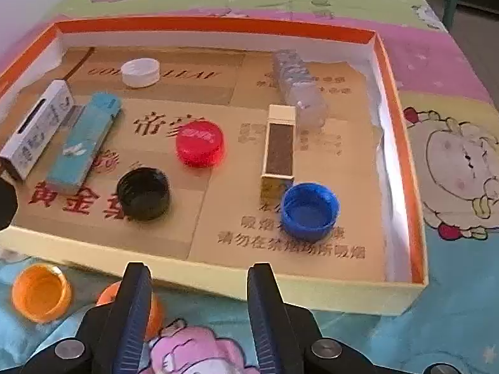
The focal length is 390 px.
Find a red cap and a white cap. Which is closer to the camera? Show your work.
Red cap: pixel (200, 141), depth ≈ 23.6 cm
White cap: pixel (139, 71), depth ≈ 29.7 cm
Compare the depths: 23.6 < 29.7
Closer: red cap
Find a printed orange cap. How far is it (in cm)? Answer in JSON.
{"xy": [41, 292], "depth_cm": 18.7}
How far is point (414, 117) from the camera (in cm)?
26.3
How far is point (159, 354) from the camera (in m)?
0.17
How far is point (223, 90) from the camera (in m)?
0.29
